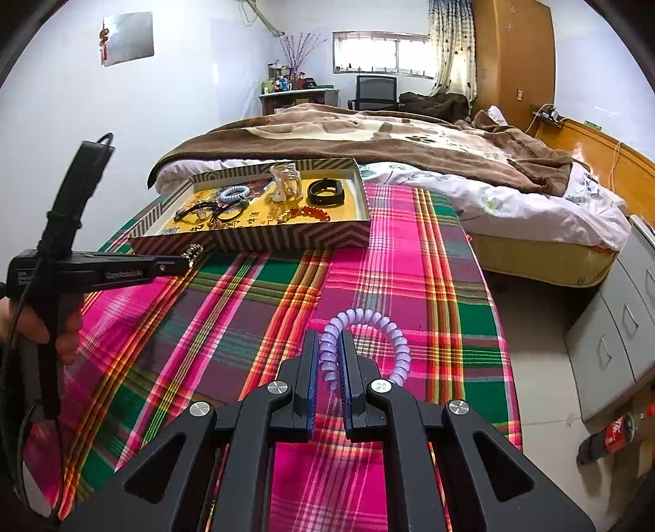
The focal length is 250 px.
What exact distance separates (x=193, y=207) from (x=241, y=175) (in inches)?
4.86

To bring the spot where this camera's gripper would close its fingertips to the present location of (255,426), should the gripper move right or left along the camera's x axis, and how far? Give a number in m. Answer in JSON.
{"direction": "left", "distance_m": 0.020}

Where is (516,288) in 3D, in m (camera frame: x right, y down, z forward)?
(0.828, 0.059, 0.866)

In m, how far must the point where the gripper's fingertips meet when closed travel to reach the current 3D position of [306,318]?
0.082

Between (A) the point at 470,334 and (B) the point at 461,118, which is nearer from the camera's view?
(A) the point at 470,334

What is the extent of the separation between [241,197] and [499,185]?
0.727 metres

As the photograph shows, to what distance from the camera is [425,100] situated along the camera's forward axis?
72.39 inches

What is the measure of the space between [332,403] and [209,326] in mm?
126

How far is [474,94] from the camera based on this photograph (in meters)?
1.710

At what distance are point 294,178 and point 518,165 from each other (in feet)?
3.381

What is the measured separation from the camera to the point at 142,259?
14.3 cm

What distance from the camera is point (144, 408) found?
0.139 m

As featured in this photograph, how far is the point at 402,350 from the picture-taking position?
0.416 feet

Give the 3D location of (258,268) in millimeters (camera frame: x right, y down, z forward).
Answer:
(-71, -7, 261)

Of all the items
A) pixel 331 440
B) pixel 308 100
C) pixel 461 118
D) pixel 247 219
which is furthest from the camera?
pixel 308 100

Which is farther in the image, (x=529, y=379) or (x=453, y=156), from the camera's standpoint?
(x=453, y=156)

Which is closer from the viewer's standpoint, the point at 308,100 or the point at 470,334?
the point at 470,334

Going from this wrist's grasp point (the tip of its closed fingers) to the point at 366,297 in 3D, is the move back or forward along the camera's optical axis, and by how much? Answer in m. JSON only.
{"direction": "forward", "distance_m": 0.094}

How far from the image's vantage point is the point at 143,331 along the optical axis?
197mm

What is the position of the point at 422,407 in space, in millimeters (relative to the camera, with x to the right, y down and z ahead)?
(31, 43, 69)

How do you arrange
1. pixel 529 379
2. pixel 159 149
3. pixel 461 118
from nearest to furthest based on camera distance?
1. pixel 529 379
2. pixel 159 149
3. pixel 461 118

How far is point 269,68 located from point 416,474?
3.208m

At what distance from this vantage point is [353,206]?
13.76 inches

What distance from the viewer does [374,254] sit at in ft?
0.883

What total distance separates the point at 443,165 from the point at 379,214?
21.63 inches

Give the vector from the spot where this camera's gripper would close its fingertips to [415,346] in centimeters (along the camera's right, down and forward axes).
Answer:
(6.9, 1.9, 5.3)

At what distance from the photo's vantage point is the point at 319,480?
0.113 m
